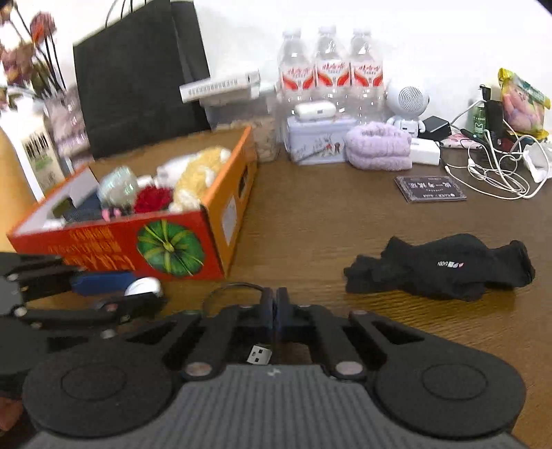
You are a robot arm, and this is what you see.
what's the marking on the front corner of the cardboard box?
it has a round green picture with lighter streaks running out from the middle.

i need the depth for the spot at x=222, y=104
13.3 inches

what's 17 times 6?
it's 102

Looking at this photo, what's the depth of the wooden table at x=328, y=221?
9.8 inches

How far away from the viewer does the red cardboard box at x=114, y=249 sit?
7.3 inches

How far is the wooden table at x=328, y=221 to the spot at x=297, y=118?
7.3 inches

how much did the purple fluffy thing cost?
there's no way to tell its price from the photo.

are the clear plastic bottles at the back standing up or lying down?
they're all standing upright.

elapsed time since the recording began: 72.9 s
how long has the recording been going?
it's been going for 72.9 s.

